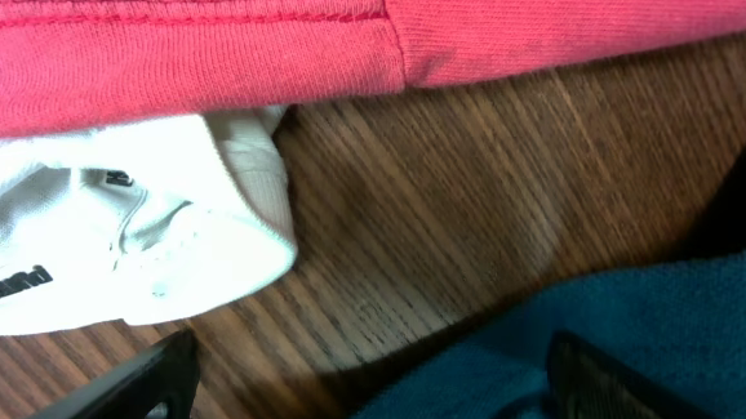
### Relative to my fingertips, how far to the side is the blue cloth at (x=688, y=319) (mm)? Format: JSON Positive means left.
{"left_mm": -66}

